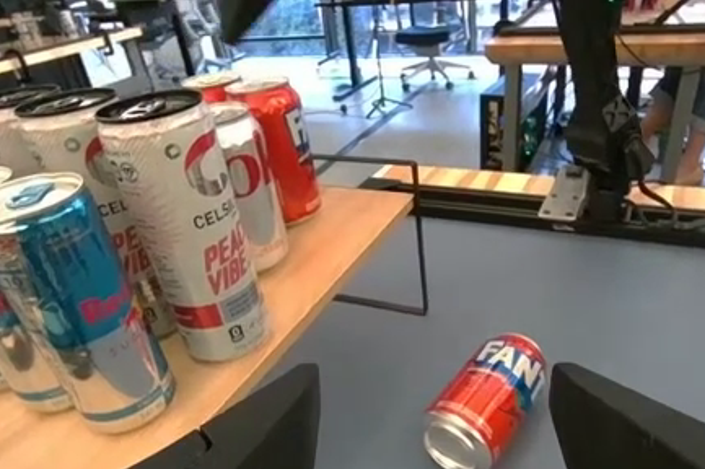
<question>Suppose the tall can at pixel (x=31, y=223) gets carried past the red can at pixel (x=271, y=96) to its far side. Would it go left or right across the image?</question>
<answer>right</answer>
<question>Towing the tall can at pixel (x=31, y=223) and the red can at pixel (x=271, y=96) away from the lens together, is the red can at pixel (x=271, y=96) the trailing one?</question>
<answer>no</answer>
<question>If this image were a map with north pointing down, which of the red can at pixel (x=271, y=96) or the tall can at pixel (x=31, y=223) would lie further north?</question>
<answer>the tall can</answer>
